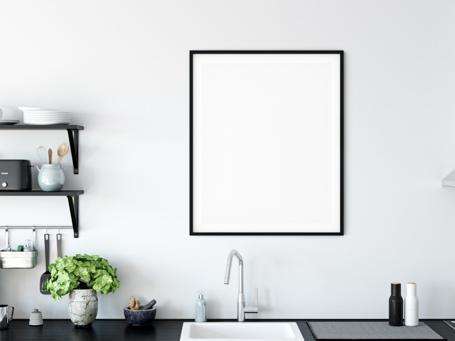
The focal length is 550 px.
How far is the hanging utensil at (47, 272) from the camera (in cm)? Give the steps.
Endpoints: (44, 234), (45, 294)
Real span ≈ 31.2 cm
Span in pixels = √((45 - 44)² + (294 - 234)²) = 60 px
Depth = focal length × real span / span in pixels = 550 × 31.2 / 60 = 286.0 cm
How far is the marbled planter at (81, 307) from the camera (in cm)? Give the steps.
Endpoints: (82, 289), (82, 327)
Real span ≈ 18.3 cm
Span in pixels = 327 - 289 = 38 px
Depth = focal length × real span / span in pixels = 550 × 18.3 / 38 = 264.9 cm
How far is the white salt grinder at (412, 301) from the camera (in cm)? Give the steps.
Endpoints: (411, 282), (411, 326)
Real span ≈ 21.5 cm
Span in pixels = 326 - 282 = 44 px
Depth = focal length × real span / span in pixels = 550 × 21.5 / 44 = 268.8 cm
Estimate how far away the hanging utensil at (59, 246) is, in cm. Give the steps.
Endpoints: (59, 232), (59, 257)
Real span ≈ 12.9 cm
Span in pixels = 257 - 232 = 25 px
Depth = focal length × real span / span in pixels = 550 × 12.9 / 25 = 283.8 cm
